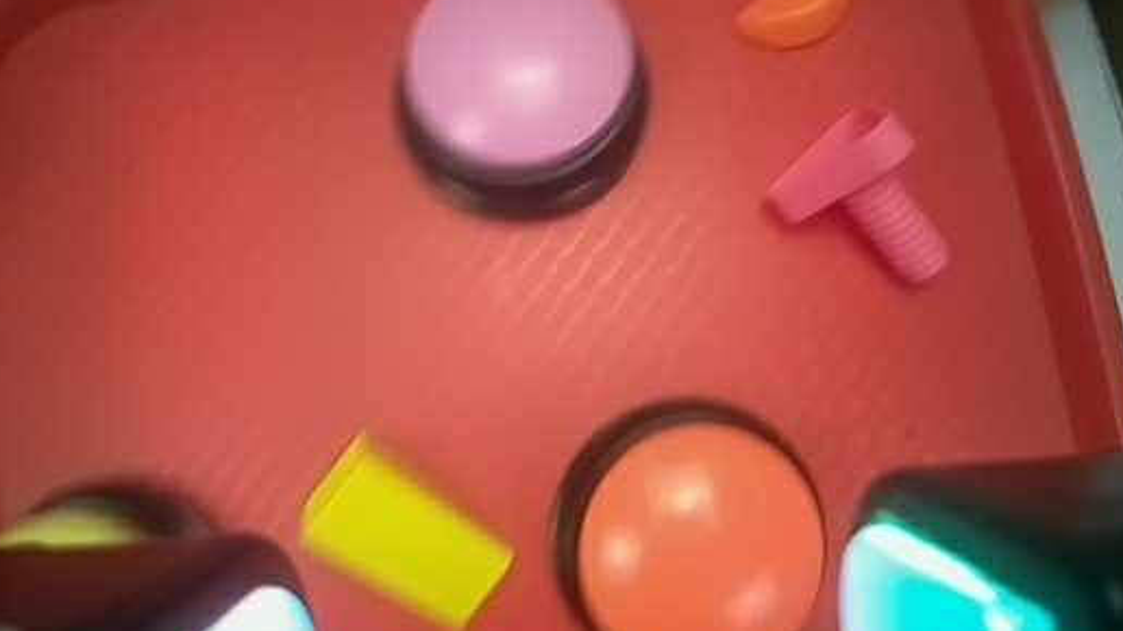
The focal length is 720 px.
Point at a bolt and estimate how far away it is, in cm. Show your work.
Position in the image: (865, 188)
Endpoints: (815, 142), (941, 268)
Size in the image = sqrt((941 - 815)**2 + (268 - 142)**2) = 178 px
Actual size ~ 6.2 cm
Depth = focal length * actual size / size in the image = 720 * 6.2 / 178 = 25.1 cm
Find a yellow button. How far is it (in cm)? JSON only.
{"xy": [68, 521], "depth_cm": 20.6}
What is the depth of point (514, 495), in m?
0.24
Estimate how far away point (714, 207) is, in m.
0.26
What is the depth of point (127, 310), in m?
0.24
